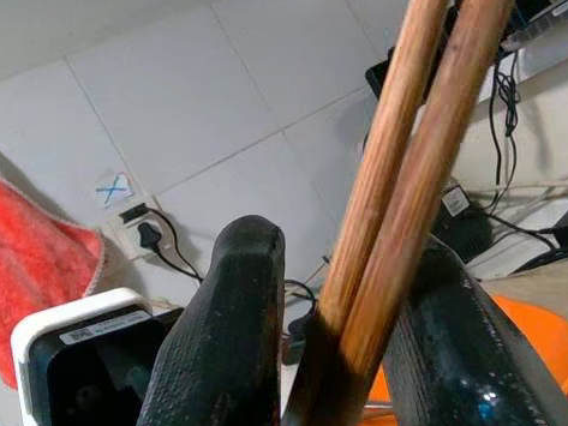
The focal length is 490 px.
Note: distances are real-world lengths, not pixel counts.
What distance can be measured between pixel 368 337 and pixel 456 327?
1.3 cm

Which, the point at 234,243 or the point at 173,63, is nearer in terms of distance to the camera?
the point at 234,243

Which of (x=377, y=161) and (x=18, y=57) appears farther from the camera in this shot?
(x=18, y=57)

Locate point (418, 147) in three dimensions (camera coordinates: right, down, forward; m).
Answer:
(0.019, -0.009, 0.067)

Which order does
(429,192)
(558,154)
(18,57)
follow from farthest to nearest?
(18,57) → (558,154) → (429,192)

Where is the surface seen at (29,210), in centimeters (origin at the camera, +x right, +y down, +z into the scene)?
(-41.4, -0.4, 78.3)

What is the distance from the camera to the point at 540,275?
0.585 m

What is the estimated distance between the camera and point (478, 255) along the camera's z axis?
0.741 m

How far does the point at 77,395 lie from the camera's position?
6.79 inches

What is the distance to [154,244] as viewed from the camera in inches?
33.99

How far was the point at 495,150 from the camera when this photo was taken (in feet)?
2.253

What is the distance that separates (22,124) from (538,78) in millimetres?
822

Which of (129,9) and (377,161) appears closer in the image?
(377,161)

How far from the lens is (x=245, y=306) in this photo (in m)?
0.070

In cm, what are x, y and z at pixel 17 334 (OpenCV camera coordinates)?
(-9.9, 4.5, 18.1)

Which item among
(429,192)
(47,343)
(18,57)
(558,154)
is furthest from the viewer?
(18,57)

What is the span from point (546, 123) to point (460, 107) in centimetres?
62.4

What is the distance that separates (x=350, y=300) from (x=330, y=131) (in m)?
0.950

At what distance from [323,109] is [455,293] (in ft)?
3.137

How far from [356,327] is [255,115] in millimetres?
914

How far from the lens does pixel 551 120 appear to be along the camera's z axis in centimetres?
59.3

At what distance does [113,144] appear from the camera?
88.2cm

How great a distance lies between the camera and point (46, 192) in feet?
2.772
